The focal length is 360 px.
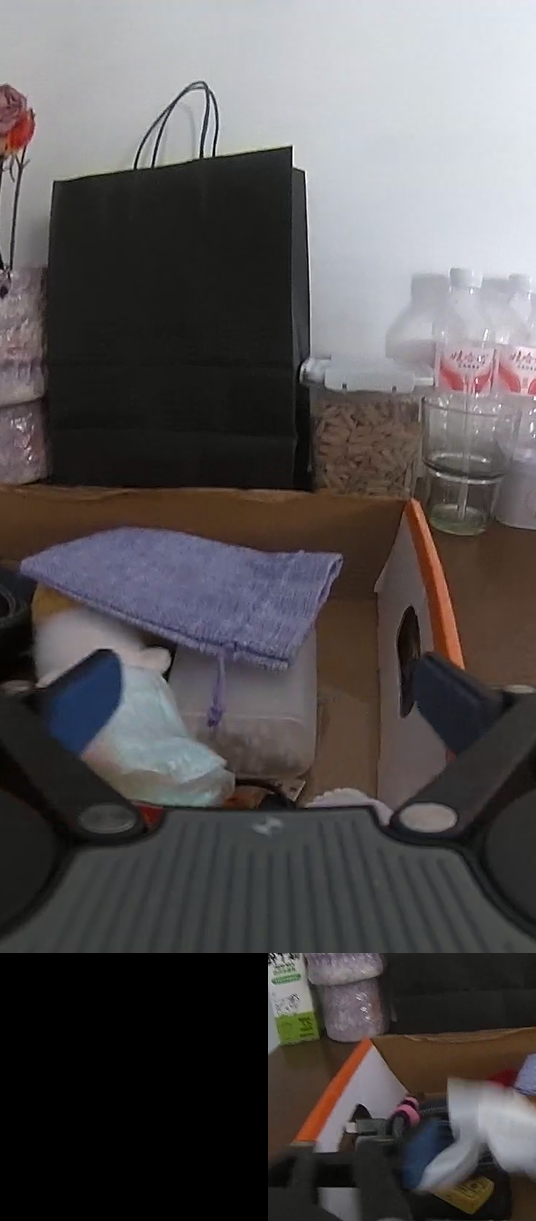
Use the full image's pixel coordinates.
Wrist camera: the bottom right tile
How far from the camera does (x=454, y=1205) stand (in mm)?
186

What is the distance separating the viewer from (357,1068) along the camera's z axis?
11.91 inches

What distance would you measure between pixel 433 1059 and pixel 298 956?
1.068ft

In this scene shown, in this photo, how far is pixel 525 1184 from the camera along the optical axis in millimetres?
238

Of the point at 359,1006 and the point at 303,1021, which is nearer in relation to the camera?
the point at 359,1006

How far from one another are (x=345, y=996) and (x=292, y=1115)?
21.9 centimetres

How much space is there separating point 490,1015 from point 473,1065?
6.77 inches

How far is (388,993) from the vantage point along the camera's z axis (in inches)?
21.75

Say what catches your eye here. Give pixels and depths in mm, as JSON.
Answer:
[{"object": "milk carton", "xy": [284, 980], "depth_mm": 548}, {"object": "blurred white crumpled wrapper", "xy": [502, 1130], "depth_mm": 142}]

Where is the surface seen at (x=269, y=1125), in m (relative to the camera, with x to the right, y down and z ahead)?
(-0.146, 0.044, 0.376)

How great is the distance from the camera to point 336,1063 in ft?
1.626

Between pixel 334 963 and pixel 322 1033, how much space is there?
0.148 metres

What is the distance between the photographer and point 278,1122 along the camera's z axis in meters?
0.381

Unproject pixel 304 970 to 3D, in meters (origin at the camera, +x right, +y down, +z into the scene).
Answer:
(-0.162, -0.175, 0.542)

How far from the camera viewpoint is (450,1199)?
7.35 inches

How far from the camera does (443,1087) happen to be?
0.355 meters

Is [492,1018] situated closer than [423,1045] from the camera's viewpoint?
No

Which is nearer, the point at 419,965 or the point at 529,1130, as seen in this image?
the point at 529,1130
